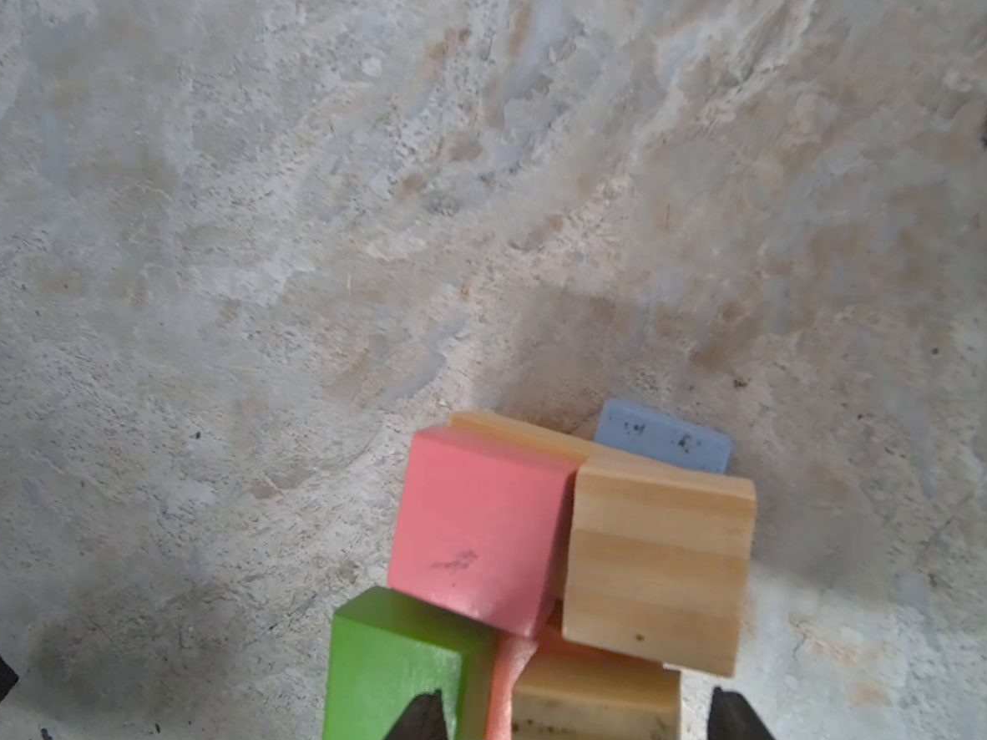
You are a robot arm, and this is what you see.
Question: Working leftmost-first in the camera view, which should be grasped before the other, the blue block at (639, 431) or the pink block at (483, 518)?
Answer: The pink block

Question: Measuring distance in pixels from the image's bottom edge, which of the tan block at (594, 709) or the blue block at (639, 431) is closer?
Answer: The tan block

